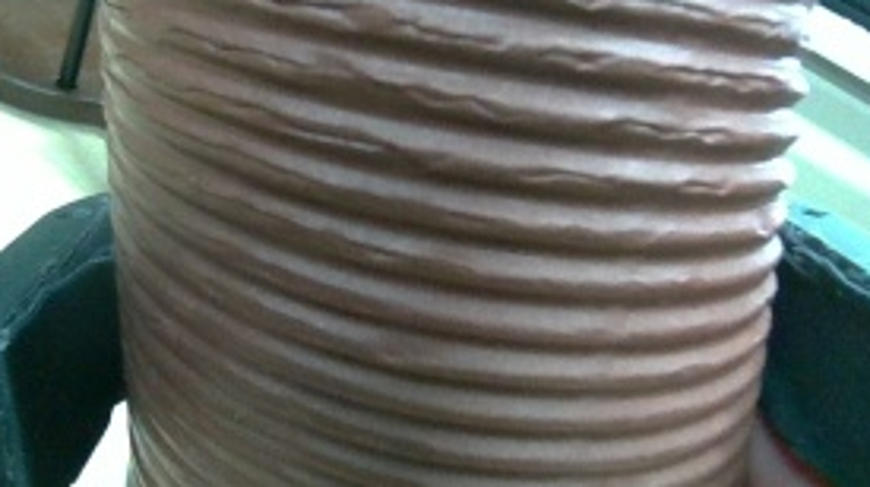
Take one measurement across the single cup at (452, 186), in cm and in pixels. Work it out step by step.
Physical size ~ 6.3 cm
Opposite edges: (112, 186), (783, 186)
Size in pixels = 783 - 112 = 671 px
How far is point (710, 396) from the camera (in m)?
0.064
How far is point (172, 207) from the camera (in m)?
0.061
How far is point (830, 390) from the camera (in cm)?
7.1
